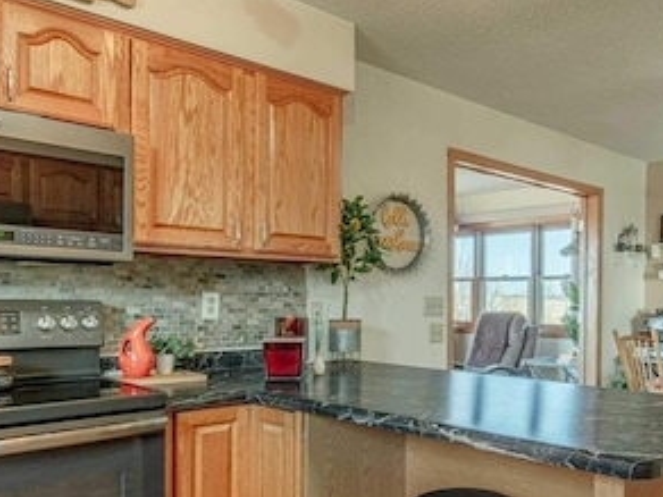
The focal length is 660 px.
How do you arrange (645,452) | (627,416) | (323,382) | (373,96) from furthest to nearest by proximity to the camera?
(373,96) > (323,382) > (627,416) > (645,452)

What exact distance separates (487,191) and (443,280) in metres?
3.83

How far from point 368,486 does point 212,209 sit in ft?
3.72

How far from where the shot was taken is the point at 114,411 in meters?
2.00

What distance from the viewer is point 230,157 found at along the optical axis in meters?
2.61

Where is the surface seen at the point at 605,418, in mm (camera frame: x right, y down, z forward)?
(690, 430, 1543)

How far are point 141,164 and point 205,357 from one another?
0.83 metres

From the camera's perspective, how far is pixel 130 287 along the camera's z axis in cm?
272

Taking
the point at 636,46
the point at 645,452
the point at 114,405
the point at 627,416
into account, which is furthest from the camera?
the point at 636,46

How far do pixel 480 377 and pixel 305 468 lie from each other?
2.40 ft

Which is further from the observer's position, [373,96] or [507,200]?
[507,200]

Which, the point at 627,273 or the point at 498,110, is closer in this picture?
the point at 498,110

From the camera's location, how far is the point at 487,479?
192 cm

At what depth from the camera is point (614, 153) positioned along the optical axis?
4989mm

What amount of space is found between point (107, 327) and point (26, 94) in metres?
0.83

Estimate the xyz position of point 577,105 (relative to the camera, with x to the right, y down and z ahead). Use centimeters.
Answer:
(151, -87, 391)

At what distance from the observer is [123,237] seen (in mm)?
2367

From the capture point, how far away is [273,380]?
2.50m

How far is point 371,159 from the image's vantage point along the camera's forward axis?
3.50m

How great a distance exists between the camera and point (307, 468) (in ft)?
6.83

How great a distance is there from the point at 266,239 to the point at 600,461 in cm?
172

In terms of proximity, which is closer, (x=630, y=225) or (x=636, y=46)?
(x=636, y=46)

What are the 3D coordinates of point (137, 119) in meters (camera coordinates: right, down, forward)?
(-0.61, -0.42, 2.46)
